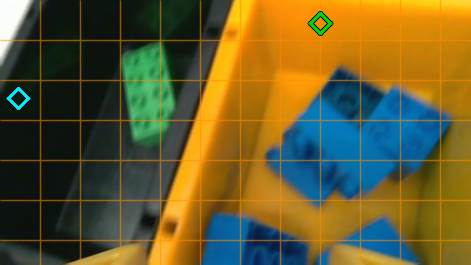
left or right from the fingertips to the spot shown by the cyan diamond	left
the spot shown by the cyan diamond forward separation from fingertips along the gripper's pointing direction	10.6 cm
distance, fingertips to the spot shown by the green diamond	12.3 cm
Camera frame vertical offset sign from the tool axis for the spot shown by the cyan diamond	up
